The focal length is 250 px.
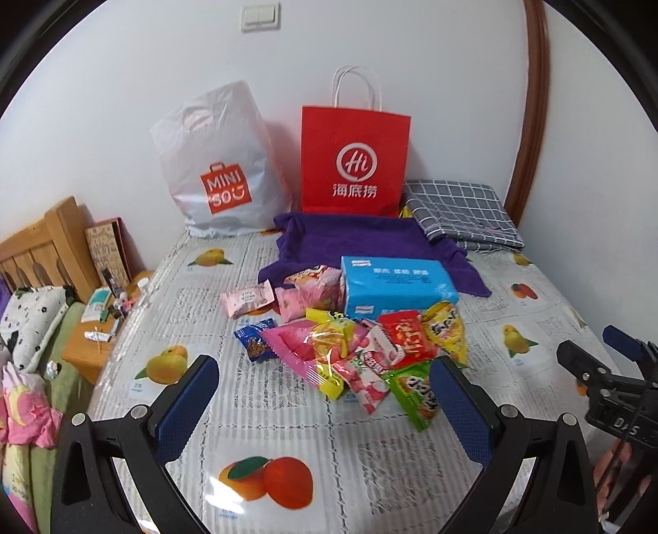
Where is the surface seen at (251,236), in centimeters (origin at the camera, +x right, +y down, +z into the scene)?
(-14.9, -10.1, 50.8)

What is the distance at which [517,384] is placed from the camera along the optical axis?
0.781 ft

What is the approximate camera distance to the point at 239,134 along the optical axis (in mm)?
370

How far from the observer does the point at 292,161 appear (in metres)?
0.555

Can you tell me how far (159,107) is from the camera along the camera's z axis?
15.84 inches

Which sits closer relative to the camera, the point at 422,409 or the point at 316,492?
the point at 316,492

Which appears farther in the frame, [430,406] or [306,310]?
[306,310]

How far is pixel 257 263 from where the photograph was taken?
430 millimetres

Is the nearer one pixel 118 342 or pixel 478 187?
pixel 118 342

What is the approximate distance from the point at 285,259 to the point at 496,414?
0.343 m

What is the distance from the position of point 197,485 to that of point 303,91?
26.94 inches

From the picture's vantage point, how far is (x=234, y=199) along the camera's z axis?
1.498 feet

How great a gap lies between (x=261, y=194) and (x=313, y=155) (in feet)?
0.425

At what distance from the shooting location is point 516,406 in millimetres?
215

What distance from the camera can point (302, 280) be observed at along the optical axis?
1.045ft

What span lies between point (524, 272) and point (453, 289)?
336mm

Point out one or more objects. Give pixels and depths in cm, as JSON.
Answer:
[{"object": "yellow packet", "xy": [446, 333], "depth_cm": 27.6}, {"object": "white plastic bag", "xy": [222, 164], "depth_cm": 40.9}, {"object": "blue tissue box", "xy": [395, 286], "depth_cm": 30.4}, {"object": "small pink packet", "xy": [247, 298], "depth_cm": 33.2}, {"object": "red paper bag", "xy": [356, 160], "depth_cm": 46.7}, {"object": "fruit-print tablecloth", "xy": [263, 415], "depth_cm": 22.1}]

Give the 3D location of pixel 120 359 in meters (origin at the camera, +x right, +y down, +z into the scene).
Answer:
(-0.269, 0.099, 0.244)
